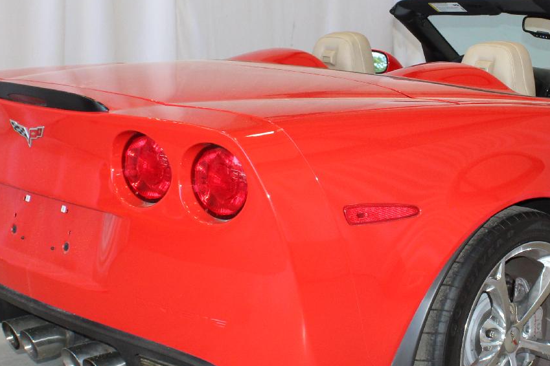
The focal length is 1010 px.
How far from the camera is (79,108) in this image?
7.11ft

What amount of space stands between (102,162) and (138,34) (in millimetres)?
3819

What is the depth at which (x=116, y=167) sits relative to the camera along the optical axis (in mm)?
2086

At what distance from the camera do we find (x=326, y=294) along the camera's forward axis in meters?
1.92

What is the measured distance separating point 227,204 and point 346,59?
1589mm

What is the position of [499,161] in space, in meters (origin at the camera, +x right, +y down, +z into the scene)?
(0.49, -0.05, 2.19)

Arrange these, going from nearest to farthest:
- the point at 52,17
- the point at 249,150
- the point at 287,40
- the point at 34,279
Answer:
the point at 249,150 < the point at 34,279 < the point at 52,17 < the point at 287,40

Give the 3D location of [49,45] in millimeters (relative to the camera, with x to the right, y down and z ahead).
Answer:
(-1106, -683, 5127)

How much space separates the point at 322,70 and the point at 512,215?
82 centimetres

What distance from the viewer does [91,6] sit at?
17.8 feet

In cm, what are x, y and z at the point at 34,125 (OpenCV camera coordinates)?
(-51, -13, 225)

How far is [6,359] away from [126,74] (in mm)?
1047

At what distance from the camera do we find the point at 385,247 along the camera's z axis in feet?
6.53

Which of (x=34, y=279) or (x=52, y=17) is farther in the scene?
(x=52, y=17)

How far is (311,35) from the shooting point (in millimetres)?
7323

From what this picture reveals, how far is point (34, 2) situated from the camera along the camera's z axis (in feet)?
16.7

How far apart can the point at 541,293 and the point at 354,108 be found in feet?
2.18

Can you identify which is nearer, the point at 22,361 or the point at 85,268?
the point at 85,268

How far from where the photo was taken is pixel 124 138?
6.83ft

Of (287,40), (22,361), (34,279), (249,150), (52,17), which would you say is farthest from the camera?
(287,40)

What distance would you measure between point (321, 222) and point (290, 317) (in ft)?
0.61

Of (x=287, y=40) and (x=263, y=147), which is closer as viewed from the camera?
(x=263, y=147)

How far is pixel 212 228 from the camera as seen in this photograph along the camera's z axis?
193cm
